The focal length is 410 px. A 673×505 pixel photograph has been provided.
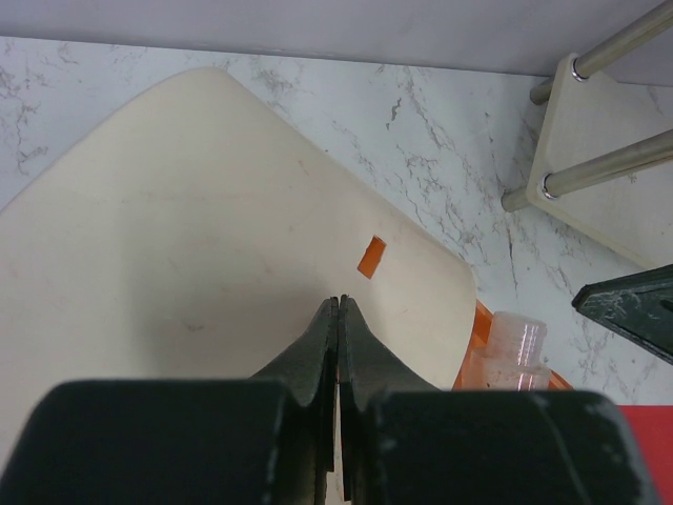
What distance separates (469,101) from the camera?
0.506 m

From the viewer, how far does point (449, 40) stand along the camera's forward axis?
17.66 inches

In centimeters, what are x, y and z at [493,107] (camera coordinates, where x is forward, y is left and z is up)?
(51.6, -19.0, 18.5)

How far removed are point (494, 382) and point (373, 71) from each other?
373 millimetres

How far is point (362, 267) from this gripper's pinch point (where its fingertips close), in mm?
24

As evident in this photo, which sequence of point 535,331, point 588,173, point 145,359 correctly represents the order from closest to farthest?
point 145,359 → point 535,331 → point 588,173

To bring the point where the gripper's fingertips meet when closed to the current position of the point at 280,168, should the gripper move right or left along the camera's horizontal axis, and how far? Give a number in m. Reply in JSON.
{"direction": "left", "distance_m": 0.023}

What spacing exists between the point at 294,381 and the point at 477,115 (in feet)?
1.646

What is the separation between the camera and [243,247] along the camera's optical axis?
0.148 metres

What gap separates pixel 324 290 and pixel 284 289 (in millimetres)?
15

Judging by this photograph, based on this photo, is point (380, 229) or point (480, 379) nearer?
point (380, 229)

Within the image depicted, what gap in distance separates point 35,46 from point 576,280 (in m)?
0.629

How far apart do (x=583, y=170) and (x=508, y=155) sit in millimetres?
122

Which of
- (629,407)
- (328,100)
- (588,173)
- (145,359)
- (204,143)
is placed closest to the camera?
(145,359)

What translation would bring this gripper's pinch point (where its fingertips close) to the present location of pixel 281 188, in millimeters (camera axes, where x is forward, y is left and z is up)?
(13, 22, 44)

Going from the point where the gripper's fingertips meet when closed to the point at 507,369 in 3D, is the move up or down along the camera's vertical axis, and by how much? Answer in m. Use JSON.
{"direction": "down", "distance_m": 0.041}

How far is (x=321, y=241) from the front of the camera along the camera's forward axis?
0.162 m

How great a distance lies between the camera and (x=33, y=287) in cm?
12.6

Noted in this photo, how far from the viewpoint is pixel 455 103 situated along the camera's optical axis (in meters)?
0.498

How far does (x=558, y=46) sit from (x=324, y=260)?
1.603 feet

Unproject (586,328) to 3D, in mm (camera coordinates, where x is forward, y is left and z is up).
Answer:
(522, -310, -93)

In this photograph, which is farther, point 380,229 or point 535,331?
point 535,331

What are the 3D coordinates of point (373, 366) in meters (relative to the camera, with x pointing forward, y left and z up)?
(0.089, -0.007, -0.024)

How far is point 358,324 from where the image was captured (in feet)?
0.395

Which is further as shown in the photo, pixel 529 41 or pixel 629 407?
pixel 629 407

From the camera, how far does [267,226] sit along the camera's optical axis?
154mm

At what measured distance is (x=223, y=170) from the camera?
15.4cm
